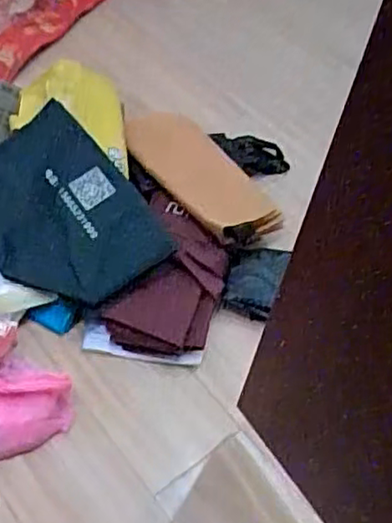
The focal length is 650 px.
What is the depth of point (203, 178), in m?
0.93
